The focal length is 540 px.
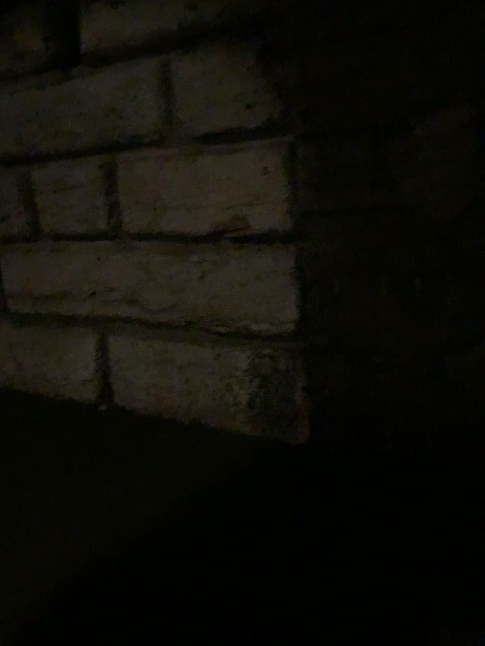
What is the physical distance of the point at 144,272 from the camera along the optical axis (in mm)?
2822

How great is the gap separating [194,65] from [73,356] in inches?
70.0

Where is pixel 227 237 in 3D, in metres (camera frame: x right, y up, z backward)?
(-0.07, 0.37, -2.52)

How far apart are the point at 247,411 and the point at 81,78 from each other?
1.90 metres

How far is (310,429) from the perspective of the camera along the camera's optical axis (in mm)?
2590

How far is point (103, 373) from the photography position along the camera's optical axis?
3.13 m

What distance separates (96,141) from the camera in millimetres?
2777

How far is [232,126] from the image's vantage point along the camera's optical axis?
238 cm

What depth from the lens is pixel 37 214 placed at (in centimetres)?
311

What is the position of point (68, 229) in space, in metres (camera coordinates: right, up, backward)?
(-0.97, 0.48, -3.00)

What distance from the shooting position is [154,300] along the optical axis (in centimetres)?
284

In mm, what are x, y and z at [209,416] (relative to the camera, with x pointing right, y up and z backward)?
(-165, -522, -2789)

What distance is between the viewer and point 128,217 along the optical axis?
9.09 feet

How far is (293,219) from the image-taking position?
2.32 m

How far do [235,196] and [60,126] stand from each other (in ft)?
3.67
